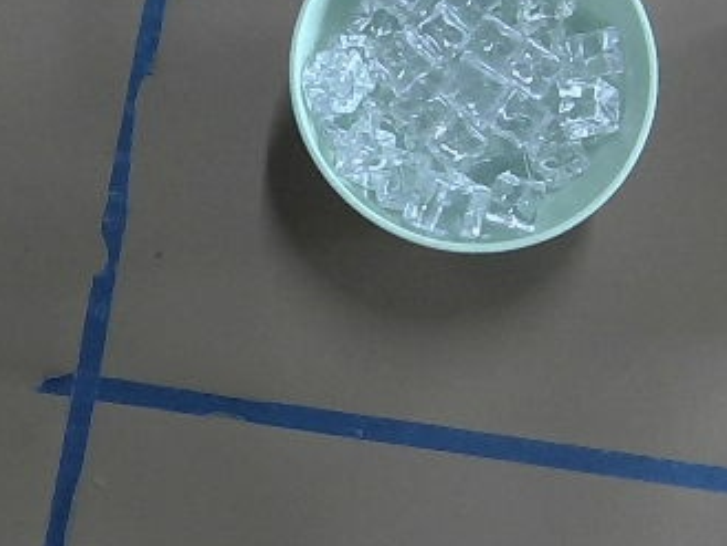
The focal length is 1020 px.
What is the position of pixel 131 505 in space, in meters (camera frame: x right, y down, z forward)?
(-0.094, 0.093, 0.417)

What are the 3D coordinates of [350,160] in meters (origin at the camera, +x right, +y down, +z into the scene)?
(-0.005, -0.043, 0.387)

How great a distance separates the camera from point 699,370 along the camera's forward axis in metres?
0.429

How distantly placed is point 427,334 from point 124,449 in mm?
132

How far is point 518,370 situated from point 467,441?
3.5 cm

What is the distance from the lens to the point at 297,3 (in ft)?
1.414

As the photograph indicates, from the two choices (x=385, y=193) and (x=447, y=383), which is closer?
(x=385, y=193)

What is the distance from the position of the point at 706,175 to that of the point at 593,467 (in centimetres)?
12.9

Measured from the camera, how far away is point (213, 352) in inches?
16.60

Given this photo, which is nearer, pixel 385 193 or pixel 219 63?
pixel 385 193

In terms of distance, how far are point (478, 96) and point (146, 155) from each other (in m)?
0.141

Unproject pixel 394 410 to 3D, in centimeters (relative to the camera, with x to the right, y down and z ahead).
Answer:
(1.2, 5.5, 42.3)

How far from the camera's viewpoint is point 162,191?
0.424m

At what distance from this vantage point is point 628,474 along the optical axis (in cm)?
42.6

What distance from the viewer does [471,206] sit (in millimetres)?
387

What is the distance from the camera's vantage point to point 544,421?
0.425 m

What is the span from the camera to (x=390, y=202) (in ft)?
1.267

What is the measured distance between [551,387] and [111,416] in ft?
0.588

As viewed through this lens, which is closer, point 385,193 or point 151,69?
point 385,193

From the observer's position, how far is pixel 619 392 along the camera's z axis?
42.7 centimetres

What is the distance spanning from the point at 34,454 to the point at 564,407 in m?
0.216
